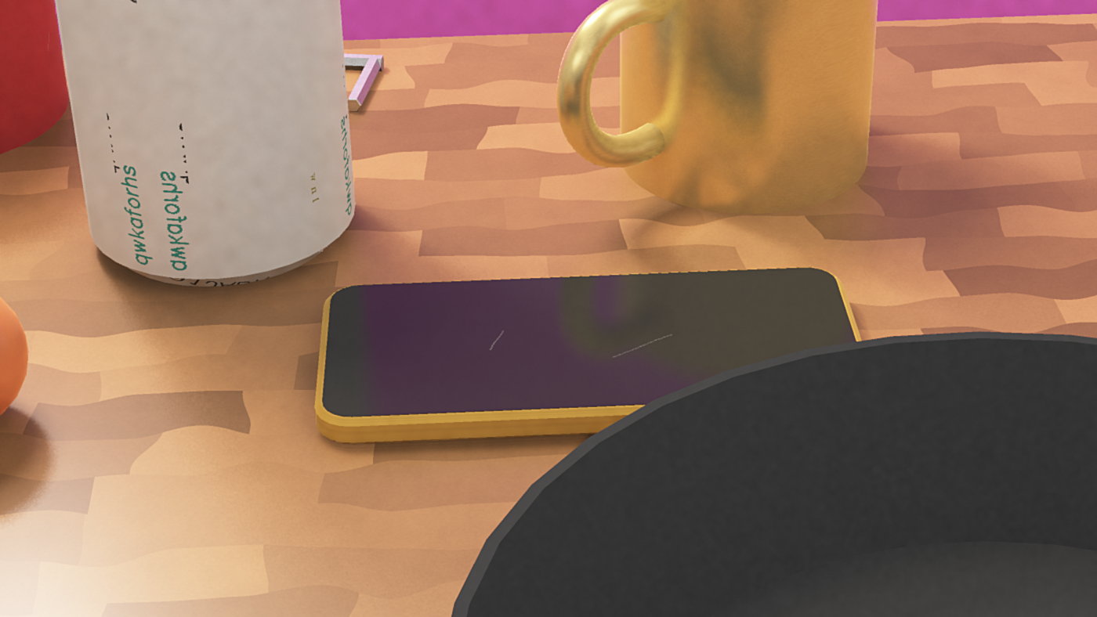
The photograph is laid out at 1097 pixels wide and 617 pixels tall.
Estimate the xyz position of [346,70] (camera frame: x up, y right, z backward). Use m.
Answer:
(0.083, -0.071, -0.731)

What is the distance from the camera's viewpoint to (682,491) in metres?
0.47

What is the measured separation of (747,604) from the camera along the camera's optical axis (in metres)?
0.47

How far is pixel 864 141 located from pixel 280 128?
0.19 meters

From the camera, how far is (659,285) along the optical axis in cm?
58.4

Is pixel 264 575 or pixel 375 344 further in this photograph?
pixel 375 344

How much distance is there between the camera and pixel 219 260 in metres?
0.59

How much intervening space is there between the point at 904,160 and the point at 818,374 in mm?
198

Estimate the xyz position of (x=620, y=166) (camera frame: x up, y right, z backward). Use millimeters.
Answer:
(43, 22, -628)

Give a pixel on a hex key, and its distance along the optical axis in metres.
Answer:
[364, 78], 0.713 metres

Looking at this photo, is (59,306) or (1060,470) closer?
(1060,470)

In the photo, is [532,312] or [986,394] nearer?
[986,394]

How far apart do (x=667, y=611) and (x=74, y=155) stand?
307mm

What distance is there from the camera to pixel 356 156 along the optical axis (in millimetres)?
674

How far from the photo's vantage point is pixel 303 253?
604 mm

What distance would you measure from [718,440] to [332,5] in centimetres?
19.0

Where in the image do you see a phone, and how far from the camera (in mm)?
[553,348], 556 mm

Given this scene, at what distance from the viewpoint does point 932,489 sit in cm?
48.7

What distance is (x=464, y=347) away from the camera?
0.56m
